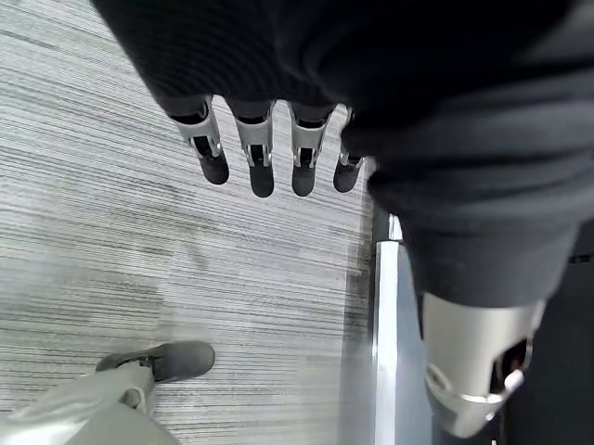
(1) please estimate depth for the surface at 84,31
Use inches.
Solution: 17.7 inches.
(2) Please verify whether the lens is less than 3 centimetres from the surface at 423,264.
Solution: No.
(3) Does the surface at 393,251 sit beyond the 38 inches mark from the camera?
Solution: No.
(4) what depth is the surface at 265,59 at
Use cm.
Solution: 7.0 centimetres.
